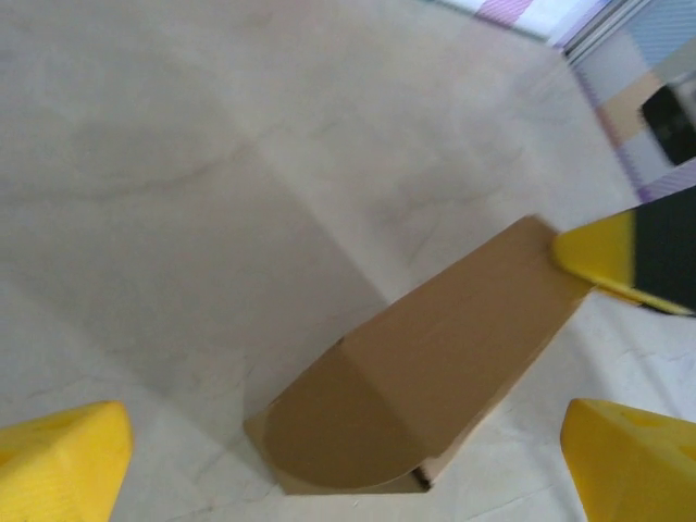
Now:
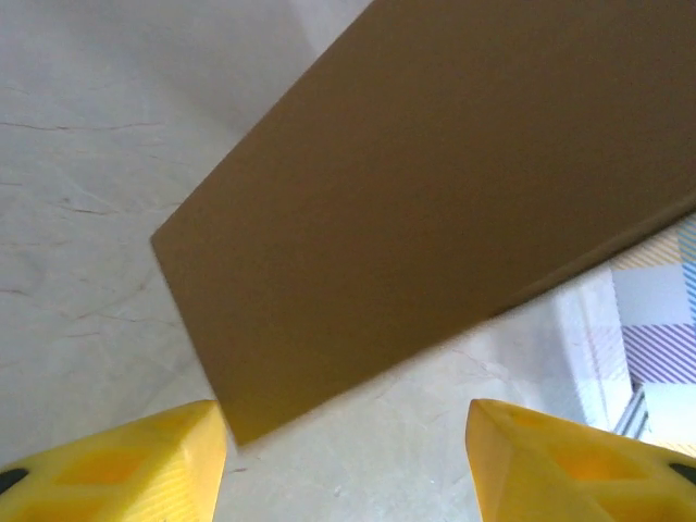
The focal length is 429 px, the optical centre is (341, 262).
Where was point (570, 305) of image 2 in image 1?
[627, 376]
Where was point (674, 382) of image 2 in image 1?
out of view
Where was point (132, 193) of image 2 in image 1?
[232, 343]
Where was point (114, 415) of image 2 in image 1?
[227, 444]
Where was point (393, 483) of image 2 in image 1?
[402, 507]
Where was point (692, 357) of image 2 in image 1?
out of view
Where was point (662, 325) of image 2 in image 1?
out of view
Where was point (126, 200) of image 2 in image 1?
[230, 346]
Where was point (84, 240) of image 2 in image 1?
[214, 366]
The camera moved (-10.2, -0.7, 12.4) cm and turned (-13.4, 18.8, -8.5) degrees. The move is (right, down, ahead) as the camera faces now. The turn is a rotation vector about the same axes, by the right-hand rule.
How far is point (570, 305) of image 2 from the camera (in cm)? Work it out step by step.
Same point in image 1: (627, 376)
Lens distortion: small
Without the rotation = (627, 376) rotated by (13.4, -18.8, 8.5) degrees = (439, 289)
Disparity in x = 439 − 570 = -131 px
Pixels from centre = 439 − 341 = 98 px
Depth = (focal length × move right − pixels from centre × move ahead) ÷ disparity = (429 × (-10.2) − 98 × 12.4) ÷ (-131) = (-4375.8 − 1215.2) ÷ (-131) = -5591 ÷ (-131) = 42.7 cm
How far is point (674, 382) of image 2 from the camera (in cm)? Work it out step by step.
Same point in image 1: out of view, so can't triangulate
Depth by eye ≈ 62.9 cm
